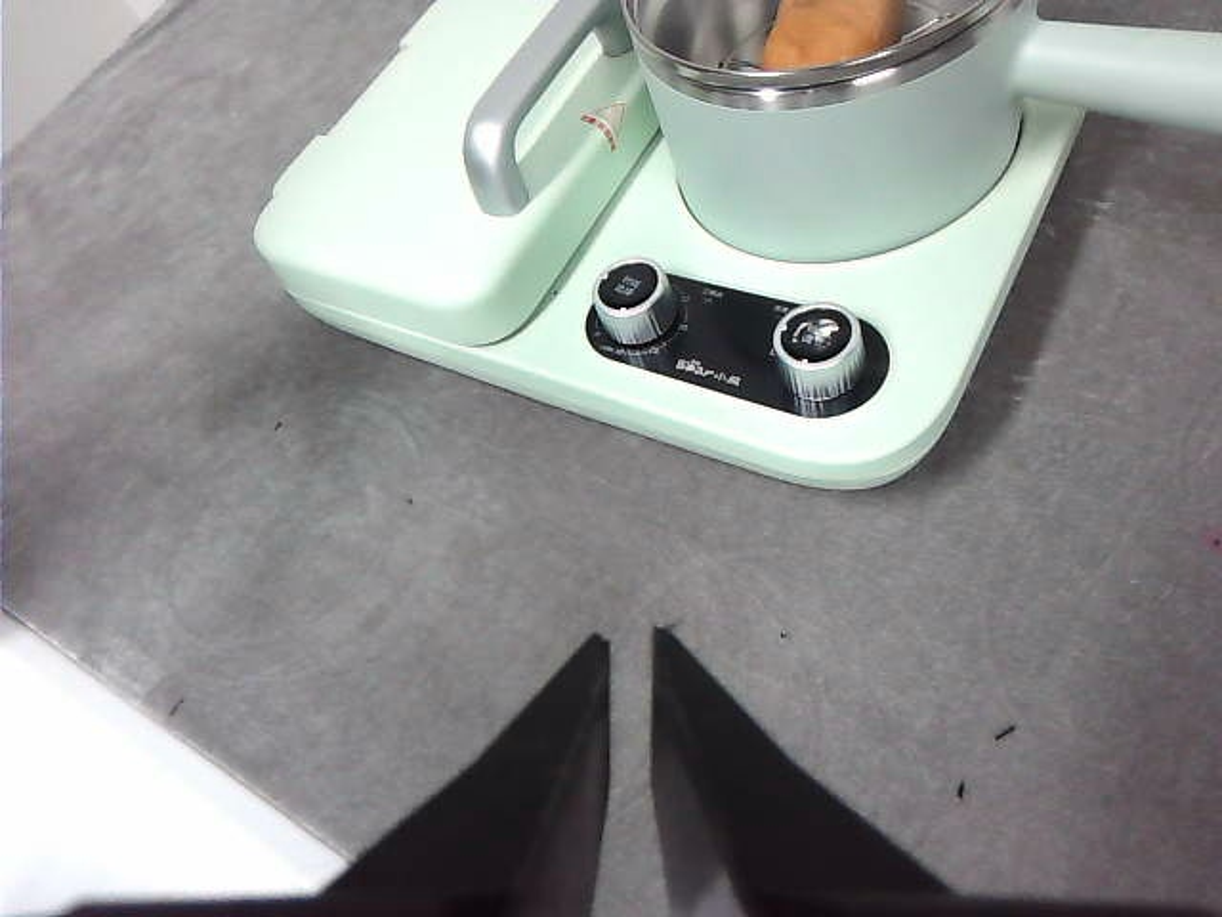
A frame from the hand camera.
(1) dist the knob near (634, 297) to the lid near (715, 71)?
Solution: 9.2 cm
(2) Does the knob near (634, 297) measure less than 5 cm from side to side?
Solution: Yes
(3) How much distance separates the camera from the orange-brown potato near (816, 33)?
Solution: 32.2 cm
